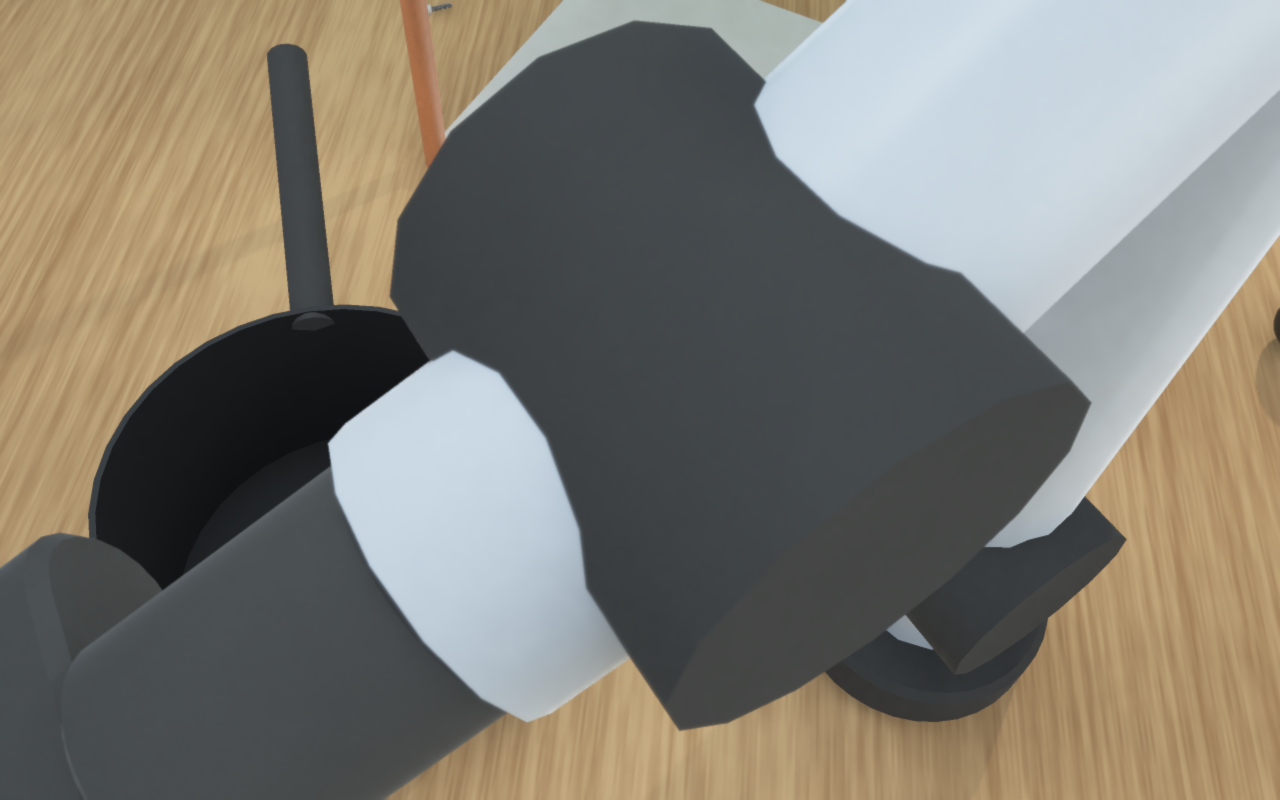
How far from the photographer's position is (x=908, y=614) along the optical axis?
52.8cm

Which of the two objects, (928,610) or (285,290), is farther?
(285,290)

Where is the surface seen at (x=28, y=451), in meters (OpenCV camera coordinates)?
(-0.347, 0.029, 0.658)

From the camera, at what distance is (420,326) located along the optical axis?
0.771 ft

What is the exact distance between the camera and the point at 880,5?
0.712ft

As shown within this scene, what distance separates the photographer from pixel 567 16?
0.860 meters

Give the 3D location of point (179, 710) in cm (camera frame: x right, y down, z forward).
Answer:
(-8.6, 5.8, 21.7)

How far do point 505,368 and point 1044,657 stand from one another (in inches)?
19.21

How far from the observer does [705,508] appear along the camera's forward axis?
0.594ft

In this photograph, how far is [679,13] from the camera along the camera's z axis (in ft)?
2.844

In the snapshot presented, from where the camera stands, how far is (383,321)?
58.4 cm

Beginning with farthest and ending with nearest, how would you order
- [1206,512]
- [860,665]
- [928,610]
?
[1206,512] > [860,665] > [928,610]

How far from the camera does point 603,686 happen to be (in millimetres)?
594

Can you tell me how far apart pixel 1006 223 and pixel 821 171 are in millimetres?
34

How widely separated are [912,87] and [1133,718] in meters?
0.492

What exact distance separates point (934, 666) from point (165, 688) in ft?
1.404

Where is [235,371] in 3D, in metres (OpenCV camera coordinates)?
(-0.204, -0.014, 0.586)

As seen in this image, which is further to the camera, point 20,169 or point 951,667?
point 20,169

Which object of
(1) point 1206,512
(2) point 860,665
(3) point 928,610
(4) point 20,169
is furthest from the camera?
(4) point 20,169

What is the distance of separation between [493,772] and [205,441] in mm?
225

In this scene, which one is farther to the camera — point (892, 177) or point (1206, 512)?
point (1206, 512)

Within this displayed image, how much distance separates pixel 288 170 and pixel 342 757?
452 mm

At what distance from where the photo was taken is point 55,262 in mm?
735
